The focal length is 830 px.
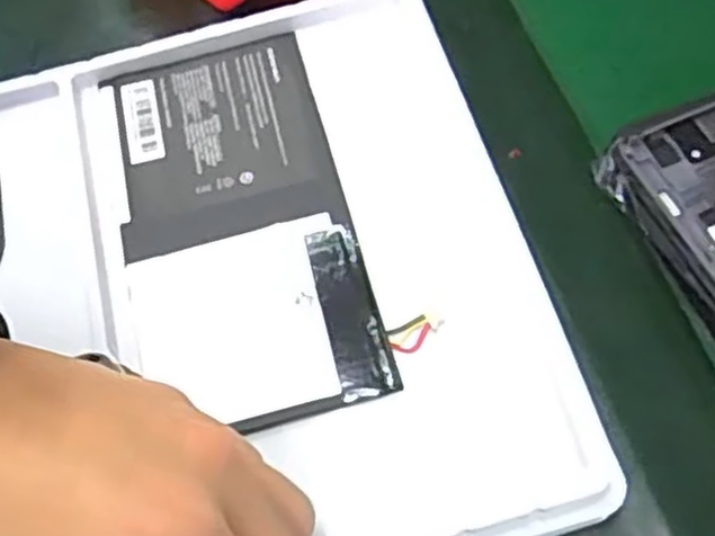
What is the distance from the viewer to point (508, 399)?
293 millimetres

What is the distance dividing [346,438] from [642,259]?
14.2 centimetres

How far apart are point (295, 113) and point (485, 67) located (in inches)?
3.66

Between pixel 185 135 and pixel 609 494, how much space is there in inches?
8.58

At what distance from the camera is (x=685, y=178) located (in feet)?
1.113

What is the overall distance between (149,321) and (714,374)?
217 millimetres

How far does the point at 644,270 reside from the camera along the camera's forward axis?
0.336 meters

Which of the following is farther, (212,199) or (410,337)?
(212,199)

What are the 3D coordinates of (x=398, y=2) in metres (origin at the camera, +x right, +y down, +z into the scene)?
(0.018, -0.121, 0.379)

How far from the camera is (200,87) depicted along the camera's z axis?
1.190 feet

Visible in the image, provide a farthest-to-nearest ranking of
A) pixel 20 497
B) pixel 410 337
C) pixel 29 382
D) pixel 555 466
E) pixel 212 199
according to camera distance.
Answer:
pixel 212 199
pixel 410 337
pixel 555 466
pixel 29 382
pixel 20 497

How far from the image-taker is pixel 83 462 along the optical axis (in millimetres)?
192

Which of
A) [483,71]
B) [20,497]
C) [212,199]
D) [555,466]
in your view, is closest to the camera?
[20,497]

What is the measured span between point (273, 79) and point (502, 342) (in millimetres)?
155

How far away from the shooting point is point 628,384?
0.317 meters

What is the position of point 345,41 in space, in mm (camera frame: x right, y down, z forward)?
(-6, -102, 373)

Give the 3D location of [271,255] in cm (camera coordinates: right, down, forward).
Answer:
(-3.3, -0.5, 32.1)

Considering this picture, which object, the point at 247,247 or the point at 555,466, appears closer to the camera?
the point at 555,466

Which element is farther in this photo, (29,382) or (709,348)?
(709,348)

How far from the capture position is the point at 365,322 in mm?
309

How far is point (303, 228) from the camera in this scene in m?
0.325

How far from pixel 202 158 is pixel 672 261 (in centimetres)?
19.4

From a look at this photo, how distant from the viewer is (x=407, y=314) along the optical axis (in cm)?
30.8
